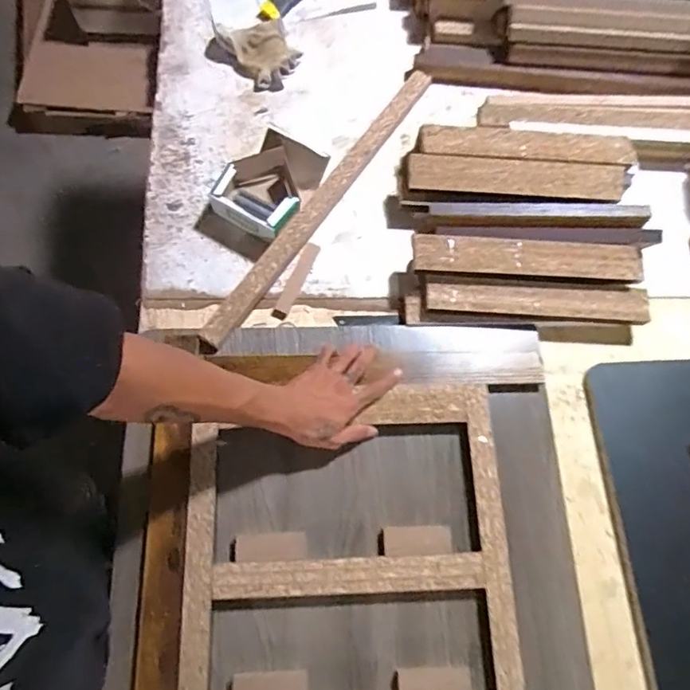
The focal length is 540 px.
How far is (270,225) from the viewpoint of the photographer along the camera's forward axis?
2.389 feet

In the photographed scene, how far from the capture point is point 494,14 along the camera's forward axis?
81.8 cm

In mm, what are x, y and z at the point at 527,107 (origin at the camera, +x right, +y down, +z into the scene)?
(276, -360, 823)

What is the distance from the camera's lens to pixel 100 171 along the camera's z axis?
1.669 m

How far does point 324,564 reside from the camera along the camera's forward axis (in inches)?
24.31

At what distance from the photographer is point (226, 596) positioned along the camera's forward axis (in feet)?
1.976

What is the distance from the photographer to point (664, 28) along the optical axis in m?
0.813

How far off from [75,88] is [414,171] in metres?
1.238

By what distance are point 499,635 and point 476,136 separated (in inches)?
24.98

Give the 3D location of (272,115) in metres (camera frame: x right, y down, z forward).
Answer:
(-0.108, -0.344, 0.817)

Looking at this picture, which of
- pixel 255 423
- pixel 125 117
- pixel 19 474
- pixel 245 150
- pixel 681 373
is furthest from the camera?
pixel 125 117

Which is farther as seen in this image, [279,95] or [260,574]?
[279,95]

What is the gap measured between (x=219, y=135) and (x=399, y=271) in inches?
13.30

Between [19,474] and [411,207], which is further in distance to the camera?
[411,207]

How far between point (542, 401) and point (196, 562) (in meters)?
0.471

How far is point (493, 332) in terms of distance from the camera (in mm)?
736

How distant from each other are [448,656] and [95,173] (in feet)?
5.346

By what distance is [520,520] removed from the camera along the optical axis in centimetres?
67.4

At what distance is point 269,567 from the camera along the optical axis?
2.018 feet

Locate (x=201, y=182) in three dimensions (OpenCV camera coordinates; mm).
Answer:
(-208, -237, 790)

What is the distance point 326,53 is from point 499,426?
63.0 centimetres

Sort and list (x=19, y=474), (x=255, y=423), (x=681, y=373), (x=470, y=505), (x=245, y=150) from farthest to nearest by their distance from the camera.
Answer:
(x=245, y=150) → (x=681, y=373) → (x=470, y=505) → (x=255, y=423) → (x=19, y=474)

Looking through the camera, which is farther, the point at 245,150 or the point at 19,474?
the point at 245,150
